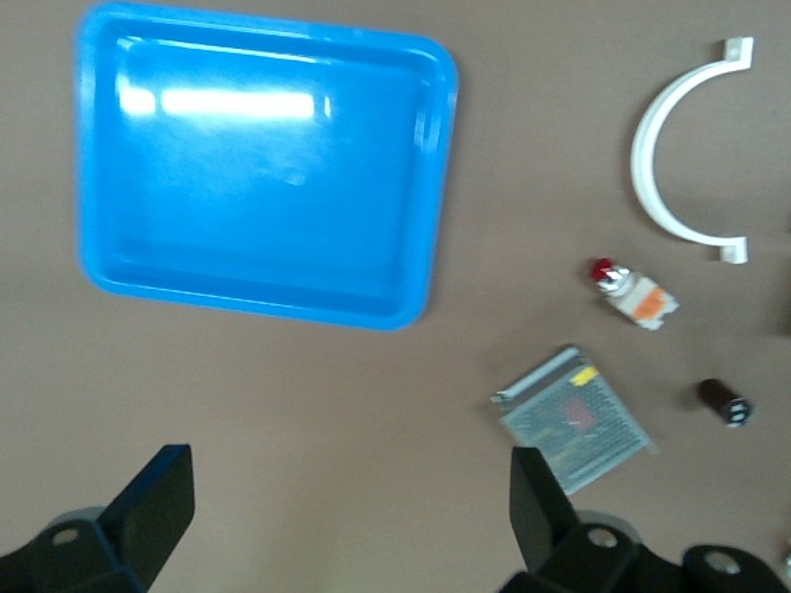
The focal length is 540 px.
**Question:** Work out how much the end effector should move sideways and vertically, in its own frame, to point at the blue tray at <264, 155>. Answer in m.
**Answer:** 0.104m to the left / 0.142m up

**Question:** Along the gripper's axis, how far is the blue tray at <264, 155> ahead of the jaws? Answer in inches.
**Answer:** 14.1in

